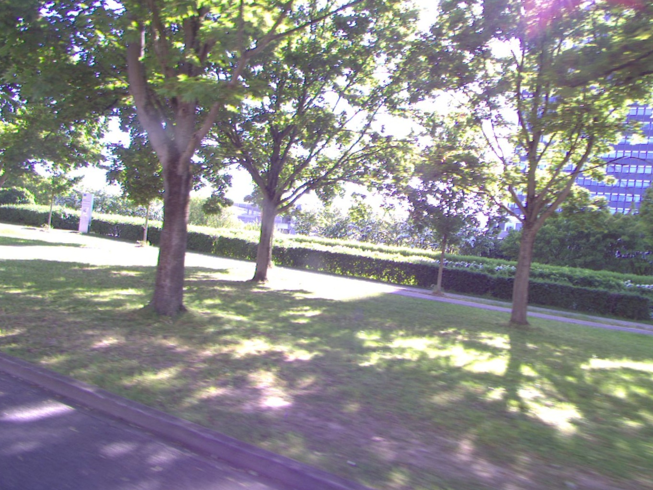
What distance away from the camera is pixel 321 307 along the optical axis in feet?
45.2

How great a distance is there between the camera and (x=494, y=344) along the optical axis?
1013 cm

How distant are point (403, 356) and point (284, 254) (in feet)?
80.4

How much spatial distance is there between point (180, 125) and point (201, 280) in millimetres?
10040

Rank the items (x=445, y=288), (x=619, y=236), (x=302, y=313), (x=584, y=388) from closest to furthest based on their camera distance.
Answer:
(x=584, y=388)
(x=302, y=313)
(x=445, y=288)
(x=619, y=236)

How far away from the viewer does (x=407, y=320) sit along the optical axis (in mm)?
13066

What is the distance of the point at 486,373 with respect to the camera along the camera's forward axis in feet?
22.8

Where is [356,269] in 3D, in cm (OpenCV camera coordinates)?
(191, 144, 2903)

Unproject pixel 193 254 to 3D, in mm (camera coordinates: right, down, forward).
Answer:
(-8252, 644, 30478)

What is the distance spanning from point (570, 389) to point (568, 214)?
13442 millimetres

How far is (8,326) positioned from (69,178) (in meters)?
34.1

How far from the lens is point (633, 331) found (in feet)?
57.4

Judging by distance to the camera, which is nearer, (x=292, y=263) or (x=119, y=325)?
(x=119, y=325)

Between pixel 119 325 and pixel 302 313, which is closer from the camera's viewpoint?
pixel 119 325

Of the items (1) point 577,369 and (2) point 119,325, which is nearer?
(2) point 119,325

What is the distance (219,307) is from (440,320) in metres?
6.39

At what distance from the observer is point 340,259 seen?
2955cm

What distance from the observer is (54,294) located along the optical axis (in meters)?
10.2

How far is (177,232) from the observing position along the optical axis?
334 inches

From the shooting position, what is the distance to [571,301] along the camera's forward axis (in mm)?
23526

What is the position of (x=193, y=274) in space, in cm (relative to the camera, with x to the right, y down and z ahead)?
(-560, 122, 2066)

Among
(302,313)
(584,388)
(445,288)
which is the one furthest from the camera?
(445,288)

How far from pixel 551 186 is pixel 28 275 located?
47.7 feet
